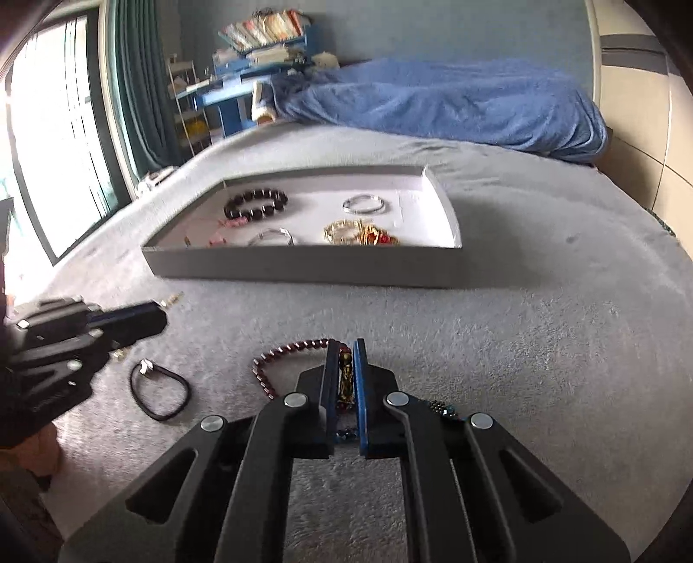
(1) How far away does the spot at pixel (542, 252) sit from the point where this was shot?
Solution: ~22.0 cm
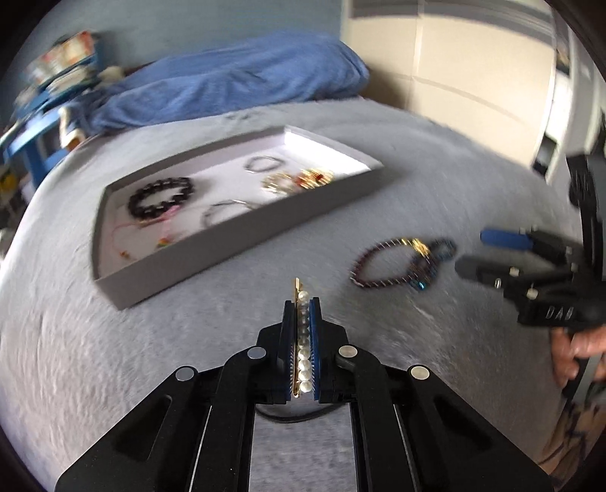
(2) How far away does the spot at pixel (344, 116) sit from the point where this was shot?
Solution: ~60.3 cm
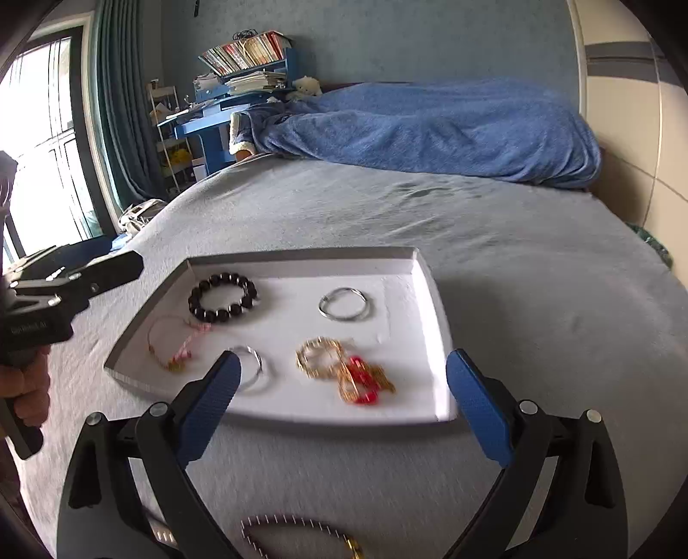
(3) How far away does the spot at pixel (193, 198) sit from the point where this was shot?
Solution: ~58.7 cm
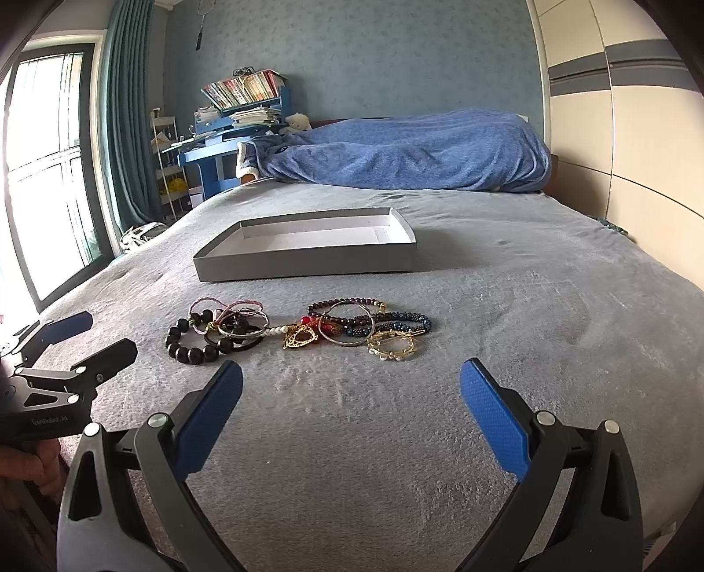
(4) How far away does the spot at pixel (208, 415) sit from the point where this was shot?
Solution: ~7.7 cm
